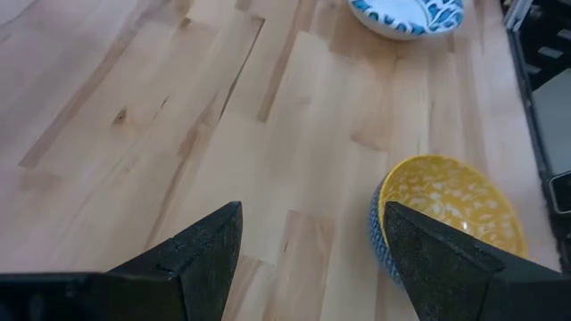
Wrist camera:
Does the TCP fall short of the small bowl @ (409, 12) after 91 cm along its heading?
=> no
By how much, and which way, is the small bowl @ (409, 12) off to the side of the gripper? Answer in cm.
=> 16.8 cm to the right
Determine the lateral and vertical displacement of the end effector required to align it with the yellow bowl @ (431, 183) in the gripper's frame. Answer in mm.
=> 120 mm to the right, 51 mm down
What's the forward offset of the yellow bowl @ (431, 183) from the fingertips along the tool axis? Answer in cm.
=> approximately 14.4 cm
